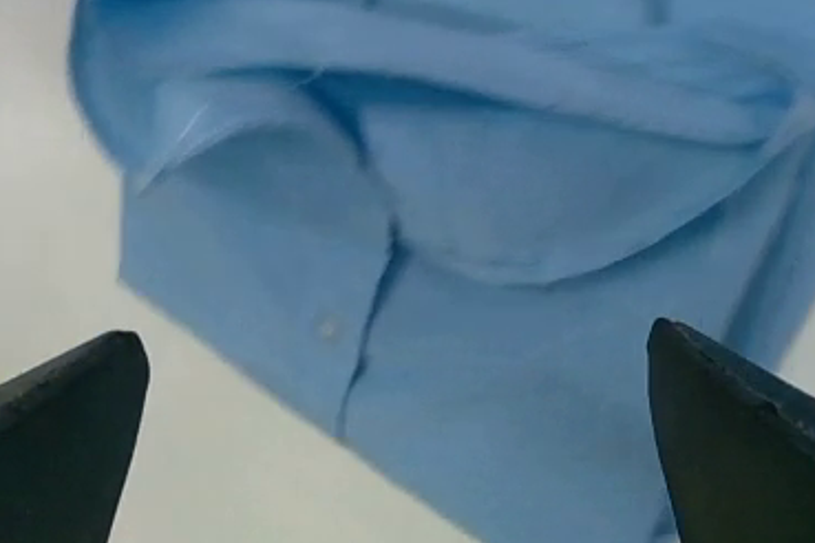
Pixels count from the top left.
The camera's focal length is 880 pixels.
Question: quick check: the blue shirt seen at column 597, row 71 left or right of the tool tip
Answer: Right.

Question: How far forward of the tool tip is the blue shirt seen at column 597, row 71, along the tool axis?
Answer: Approximately 5.3 inches.

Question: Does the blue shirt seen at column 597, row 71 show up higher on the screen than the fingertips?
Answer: Yes.

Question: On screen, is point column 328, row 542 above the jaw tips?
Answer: No.

